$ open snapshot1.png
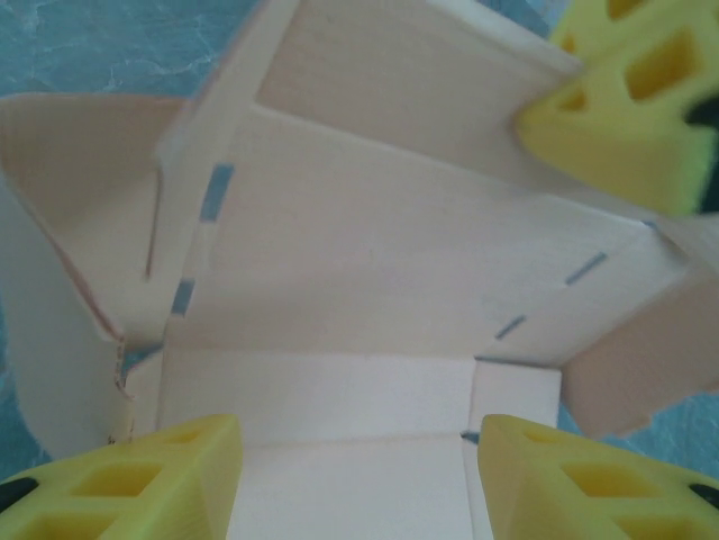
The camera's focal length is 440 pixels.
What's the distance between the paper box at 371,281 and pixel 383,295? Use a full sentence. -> Between the paper box at 371,281 and pixel 383,295, the distance is 11 millimeters.
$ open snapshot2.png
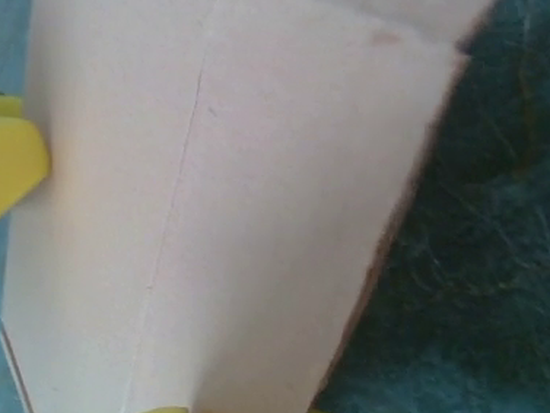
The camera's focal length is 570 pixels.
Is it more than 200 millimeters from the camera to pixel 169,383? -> No
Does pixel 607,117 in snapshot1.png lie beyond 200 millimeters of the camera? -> No
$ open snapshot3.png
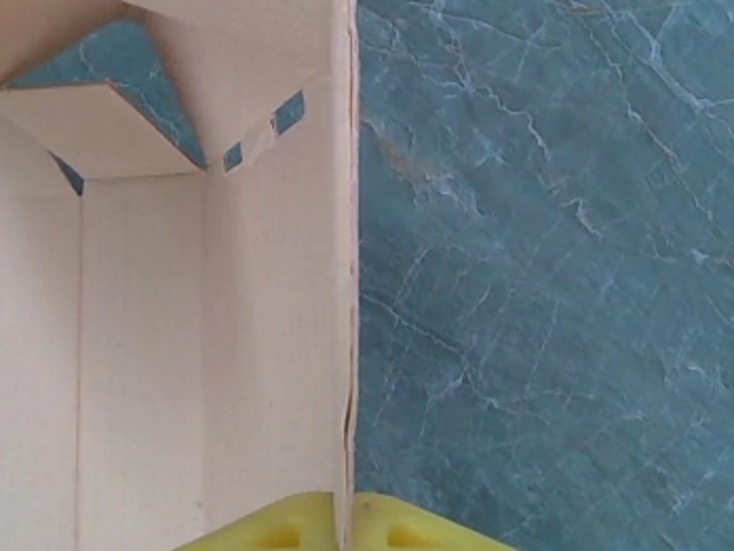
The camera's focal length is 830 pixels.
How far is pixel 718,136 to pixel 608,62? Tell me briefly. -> The distance separating pixel 718,136 and pixel 608,62 is roughly 48 millimeters.
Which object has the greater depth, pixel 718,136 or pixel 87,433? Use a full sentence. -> Between pixel 718,136 and pixel 87,433, the one lying at greater depth is pixel 718,136.
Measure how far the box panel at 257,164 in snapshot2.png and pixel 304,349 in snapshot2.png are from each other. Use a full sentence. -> From the box panel at 257,164 in snapshot2.png to pixel 304,349 in snapshot2.png it is 27 millimeters.
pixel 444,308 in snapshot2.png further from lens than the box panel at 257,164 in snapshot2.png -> Yes
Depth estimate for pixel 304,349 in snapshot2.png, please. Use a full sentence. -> The range from the camera to pixel 304,349 in snapshot2.png is 78 millimeters.
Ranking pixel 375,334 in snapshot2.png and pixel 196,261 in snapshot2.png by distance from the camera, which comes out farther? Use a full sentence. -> Of pixel 375,334 in snapshot2.png and pixel 196,261 in snapshot2.png, the one sitting further away is pixel 375,334 in snapshot2.png.
